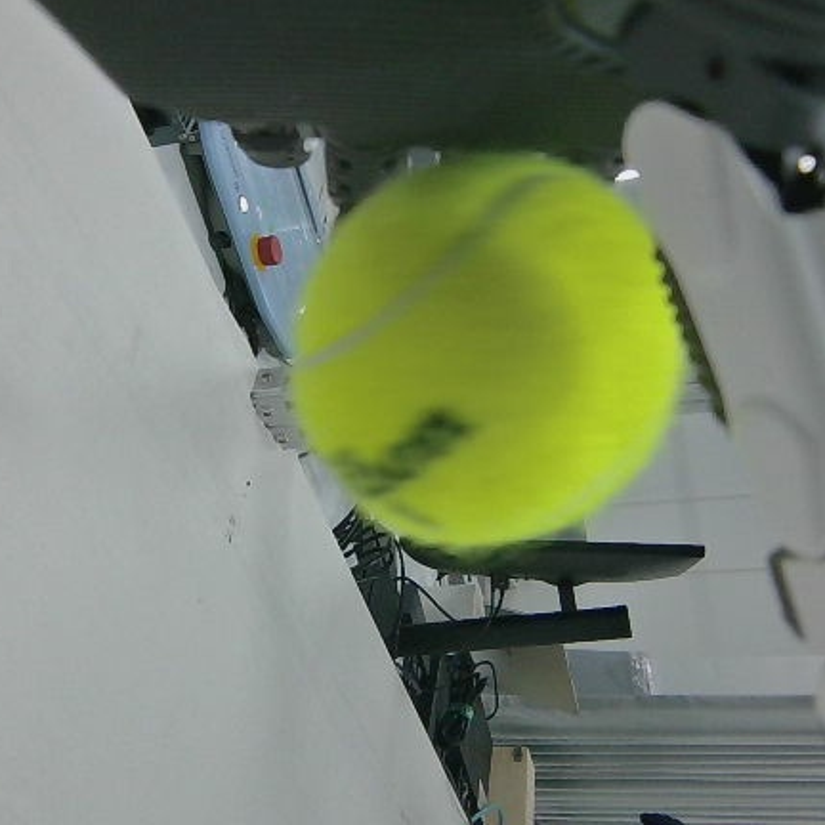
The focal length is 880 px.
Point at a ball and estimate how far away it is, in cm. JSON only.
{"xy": [484, 350], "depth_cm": 18.4}
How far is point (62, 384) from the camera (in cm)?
46.2
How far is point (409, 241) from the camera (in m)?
0.187
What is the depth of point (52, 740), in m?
0.426
